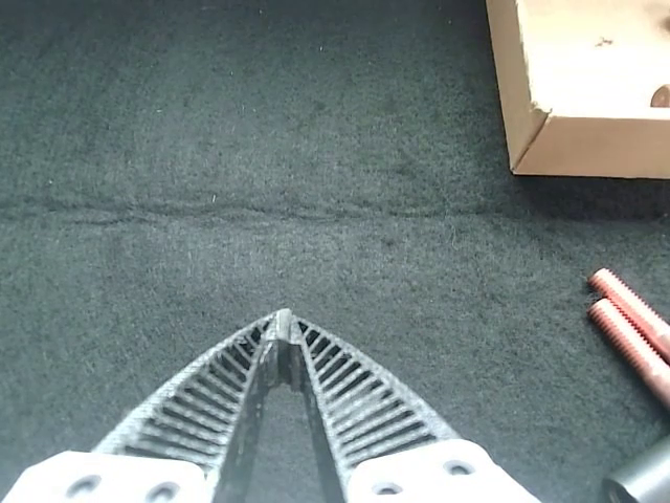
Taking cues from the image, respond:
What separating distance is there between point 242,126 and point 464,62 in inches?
4.12

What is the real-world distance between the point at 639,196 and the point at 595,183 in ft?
0.058

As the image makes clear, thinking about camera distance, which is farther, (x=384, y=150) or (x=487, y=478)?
(x=384, y=150)

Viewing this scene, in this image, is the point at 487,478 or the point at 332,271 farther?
the point at 332,271

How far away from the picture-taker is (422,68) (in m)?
0.214

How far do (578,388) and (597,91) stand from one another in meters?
0.135

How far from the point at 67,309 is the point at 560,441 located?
166 mm

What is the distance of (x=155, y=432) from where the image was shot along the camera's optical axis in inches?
3.27

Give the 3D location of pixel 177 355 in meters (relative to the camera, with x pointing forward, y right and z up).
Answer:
(0.156, -0.048, -0.036)

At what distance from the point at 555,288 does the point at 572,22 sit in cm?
14.3

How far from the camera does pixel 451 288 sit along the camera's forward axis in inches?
6.65

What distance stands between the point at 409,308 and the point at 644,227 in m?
0.099

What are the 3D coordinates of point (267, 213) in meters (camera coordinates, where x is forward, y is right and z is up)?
(0.179, -0.021, 0.012)

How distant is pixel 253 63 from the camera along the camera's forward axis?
211 millimetres

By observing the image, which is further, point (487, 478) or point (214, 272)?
point (214, 272)

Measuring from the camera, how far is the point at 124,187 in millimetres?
183

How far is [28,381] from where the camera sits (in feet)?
0.497

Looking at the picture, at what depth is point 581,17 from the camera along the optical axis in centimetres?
23.4

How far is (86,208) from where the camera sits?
178mm

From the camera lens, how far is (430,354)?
6.24 inches

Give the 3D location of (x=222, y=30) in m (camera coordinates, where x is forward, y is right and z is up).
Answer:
(0.219, -0.046, 0.098)
